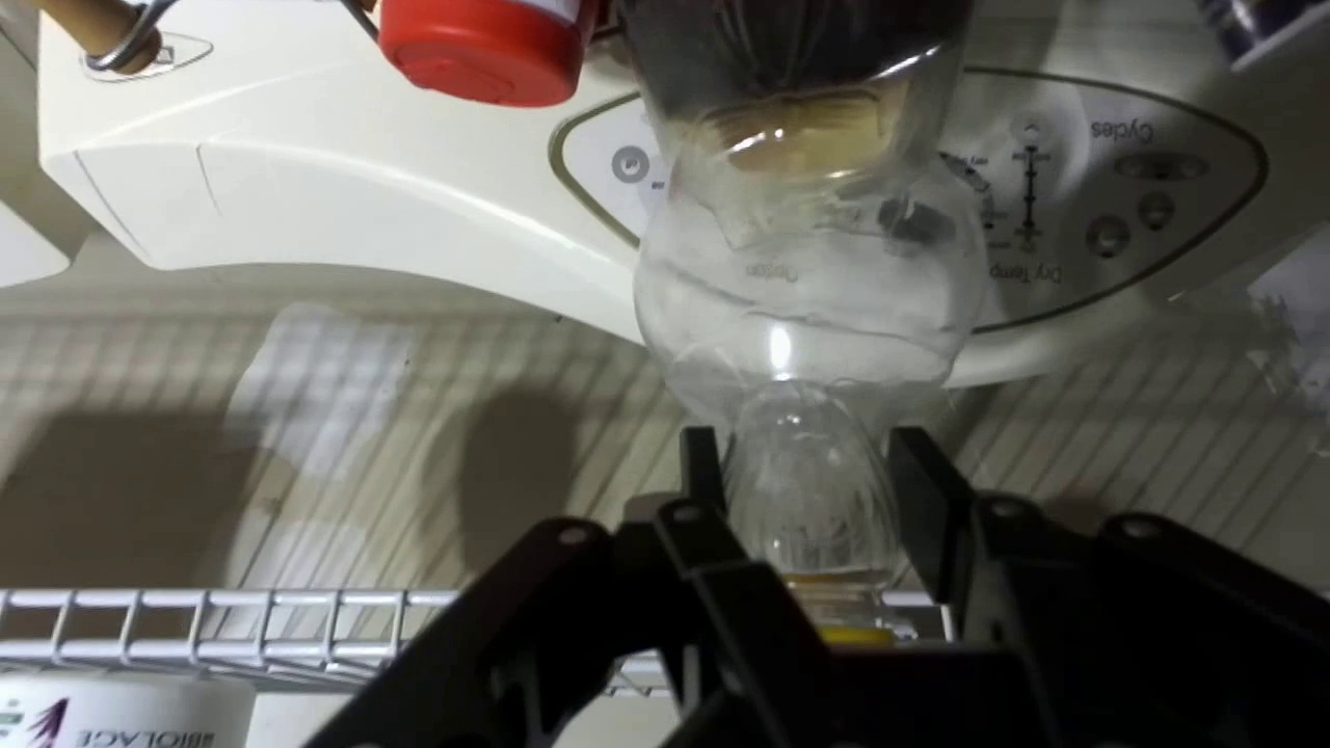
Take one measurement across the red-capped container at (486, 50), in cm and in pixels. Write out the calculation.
Actual size ≈ 6.2 cm
Edges: (383, 53), (584, 53)
Apparent size = 584 − 383 = 201 px
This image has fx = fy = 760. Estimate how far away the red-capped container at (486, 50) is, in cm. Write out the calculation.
Distance = focal length × actual size ÷ apparent size = 760 × 6.2 ÷ 201 = 23.4 cm
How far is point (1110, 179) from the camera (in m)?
0.391
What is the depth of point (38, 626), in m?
0.291
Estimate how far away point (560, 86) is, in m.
0.257
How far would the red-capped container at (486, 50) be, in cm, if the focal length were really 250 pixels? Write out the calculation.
Distance = focal length × actual size ÷ apparent size = 250 × 6.2 ÷ 201 = 7.7 cm
